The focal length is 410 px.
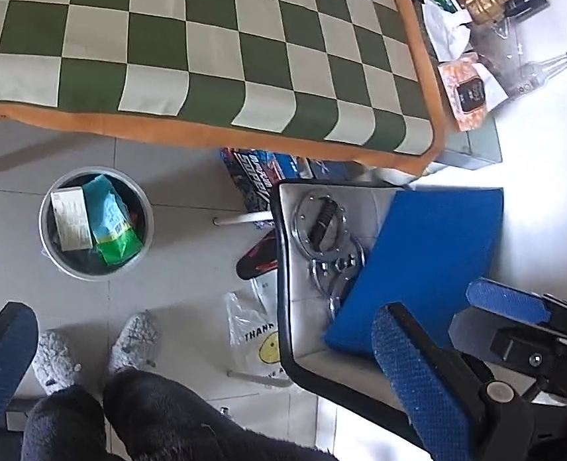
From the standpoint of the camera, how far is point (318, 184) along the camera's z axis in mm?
860

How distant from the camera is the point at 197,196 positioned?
3.870 ft

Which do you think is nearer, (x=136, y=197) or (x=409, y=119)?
(x=409, y=119)

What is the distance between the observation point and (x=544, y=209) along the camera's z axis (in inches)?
28.92

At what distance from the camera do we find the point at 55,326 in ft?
3.222

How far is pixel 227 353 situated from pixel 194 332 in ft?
0.415

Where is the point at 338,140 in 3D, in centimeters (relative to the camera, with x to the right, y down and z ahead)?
(7.5, -11.8, 53.6)

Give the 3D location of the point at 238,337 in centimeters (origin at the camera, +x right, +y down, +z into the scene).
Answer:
(-11.9, 30.0, 111.9)

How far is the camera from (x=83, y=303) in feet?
3.355

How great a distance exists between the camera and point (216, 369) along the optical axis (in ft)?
3.906

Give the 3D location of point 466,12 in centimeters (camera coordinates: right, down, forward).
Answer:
(39.8, -41.7, 69.1)

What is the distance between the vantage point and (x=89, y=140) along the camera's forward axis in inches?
41.33

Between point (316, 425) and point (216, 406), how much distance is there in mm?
415

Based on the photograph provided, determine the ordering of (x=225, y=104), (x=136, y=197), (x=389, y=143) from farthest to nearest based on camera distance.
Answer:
1. (x=136, y=197)
2. (x=389, y=143)
3. (x=225, y=104)

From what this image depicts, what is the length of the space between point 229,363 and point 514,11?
121.4 centimetres

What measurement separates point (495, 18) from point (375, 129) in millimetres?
504

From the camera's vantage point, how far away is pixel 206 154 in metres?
1.198

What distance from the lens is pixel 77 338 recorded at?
1008 mm

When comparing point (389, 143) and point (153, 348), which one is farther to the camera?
point (153, 348)

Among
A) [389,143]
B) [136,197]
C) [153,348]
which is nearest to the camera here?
[389,143]

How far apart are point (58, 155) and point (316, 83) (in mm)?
849

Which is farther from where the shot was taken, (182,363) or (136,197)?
(182,363)

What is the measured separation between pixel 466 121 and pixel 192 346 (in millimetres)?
936
